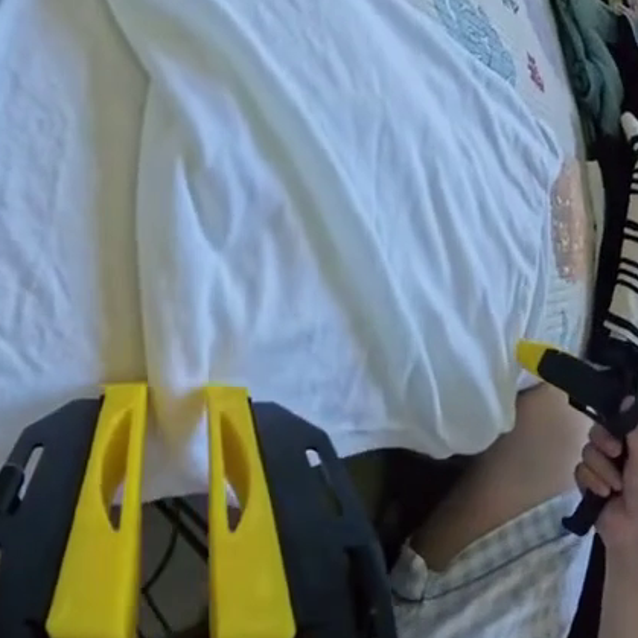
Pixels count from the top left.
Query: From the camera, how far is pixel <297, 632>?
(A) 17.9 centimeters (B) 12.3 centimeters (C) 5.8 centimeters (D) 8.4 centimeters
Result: C
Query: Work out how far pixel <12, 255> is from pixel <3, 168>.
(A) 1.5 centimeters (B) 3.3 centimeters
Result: B
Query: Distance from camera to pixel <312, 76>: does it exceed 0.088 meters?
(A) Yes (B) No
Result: A
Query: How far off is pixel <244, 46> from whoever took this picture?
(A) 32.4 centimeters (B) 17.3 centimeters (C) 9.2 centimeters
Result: B
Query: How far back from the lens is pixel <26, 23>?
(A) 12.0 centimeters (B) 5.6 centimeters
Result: A
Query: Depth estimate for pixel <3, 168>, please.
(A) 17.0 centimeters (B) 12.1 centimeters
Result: B
